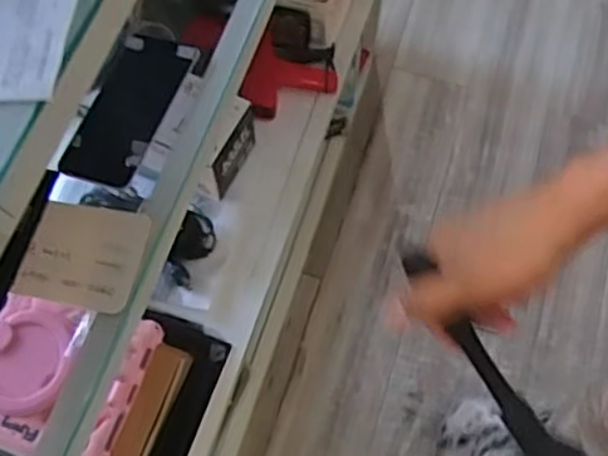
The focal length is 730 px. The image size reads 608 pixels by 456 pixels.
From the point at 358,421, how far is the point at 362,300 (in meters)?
0.20

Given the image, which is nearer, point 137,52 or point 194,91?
point 137,52

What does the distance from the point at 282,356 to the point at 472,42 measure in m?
0.72

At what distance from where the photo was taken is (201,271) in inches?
35.62

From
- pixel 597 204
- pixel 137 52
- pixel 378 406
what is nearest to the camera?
pixel 597 204

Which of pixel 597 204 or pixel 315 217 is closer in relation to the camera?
pixel 597 204

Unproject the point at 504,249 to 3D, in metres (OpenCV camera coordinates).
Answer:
(0.120, 0.013, 0.437)

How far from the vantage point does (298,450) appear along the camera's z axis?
111.5cm

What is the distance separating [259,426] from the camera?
44.33 inches

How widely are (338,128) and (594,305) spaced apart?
0.53 metres

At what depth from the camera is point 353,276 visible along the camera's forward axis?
124.2 centimetres

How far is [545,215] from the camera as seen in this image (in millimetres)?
428

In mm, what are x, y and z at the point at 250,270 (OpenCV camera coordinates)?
(-71, 57, 974)

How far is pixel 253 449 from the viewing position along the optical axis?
3.650 ft

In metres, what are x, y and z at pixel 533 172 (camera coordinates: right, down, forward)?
(0.409, -0.099, 1.300)

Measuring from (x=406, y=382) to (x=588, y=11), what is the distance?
2.743ft

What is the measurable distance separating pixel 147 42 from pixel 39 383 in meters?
0.39

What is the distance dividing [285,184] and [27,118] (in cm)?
68.0

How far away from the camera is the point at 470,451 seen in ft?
3.44

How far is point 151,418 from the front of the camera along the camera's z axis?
805 millimetres

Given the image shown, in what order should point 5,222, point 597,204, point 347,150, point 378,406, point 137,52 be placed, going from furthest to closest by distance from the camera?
point 347,150
point 378,406
point 137,52
point 597,204
point 5,222

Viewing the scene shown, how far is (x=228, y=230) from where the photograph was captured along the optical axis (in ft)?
3.11
